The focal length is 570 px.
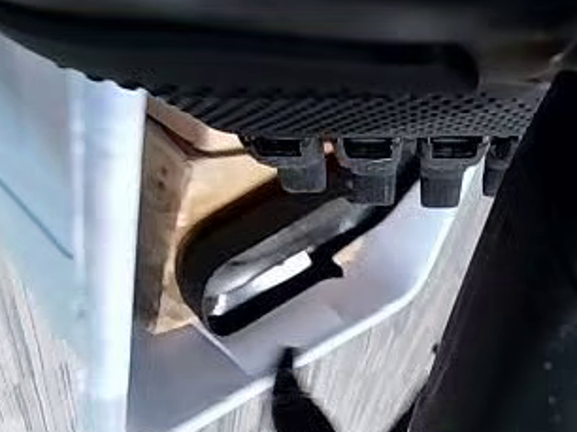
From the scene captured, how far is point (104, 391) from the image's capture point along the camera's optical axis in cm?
39.6

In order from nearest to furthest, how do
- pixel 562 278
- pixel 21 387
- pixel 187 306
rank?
pixel 562 278 → pixel 187 306 → pixel 21 387

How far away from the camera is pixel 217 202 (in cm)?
44.5

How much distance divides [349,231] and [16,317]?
22.34 inches

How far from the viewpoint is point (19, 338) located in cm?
90.9

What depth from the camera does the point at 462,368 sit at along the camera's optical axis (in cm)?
6.2

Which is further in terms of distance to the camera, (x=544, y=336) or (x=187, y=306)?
(x=187, y=306)

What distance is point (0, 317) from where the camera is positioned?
86.5 cm

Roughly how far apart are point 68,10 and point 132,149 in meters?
0.231

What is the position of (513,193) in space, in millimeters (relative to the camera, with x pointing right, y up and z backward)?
(24, 3, -58)

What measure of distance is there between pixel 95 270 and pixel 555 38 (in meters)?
0.318

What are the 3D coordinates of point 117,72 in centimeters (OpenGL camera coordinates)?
(-1.8, 1.6, -7.0)

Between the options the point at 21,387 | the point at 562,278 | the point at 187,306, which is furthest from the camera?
the point at 21,387

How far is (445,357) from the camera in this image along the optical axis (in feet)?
0.223

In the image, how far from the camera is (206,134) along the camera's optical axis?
1.306 ft

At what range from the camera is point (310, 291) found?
0.604 metres

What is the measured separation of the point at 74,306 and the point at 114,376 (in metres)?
0.050

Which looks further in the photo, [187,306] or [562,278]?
[187,306]

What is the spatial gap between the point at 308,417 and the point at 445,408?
0.342 meters

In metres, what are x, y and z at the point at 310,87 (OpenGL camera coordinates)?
(0.003, 0.015, -0.070)

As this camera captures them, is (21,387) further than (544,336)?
Yes

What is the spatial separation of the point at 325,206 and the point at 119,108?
21.7 centimetres

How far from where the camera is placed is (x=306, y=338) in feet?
1.818
